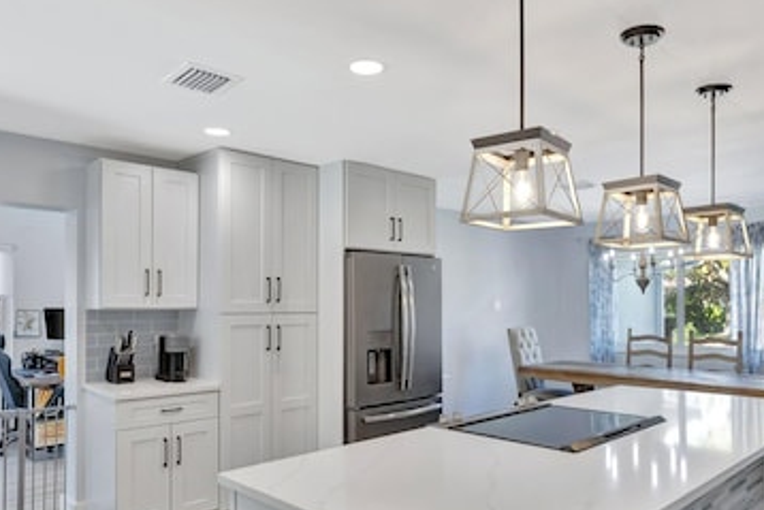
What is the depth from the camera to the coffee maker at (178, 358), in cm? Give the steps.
Opposite edges: (177, 335), (177, 382)
Actual span parallel to the image plane: about 29.3 cm
Apparent span = 382 - 335 = 47 px
Focal length: about 630 px
Distance = focal length * actual span / apparent span = 630 * 29.3 / 47 = 392.7 cm
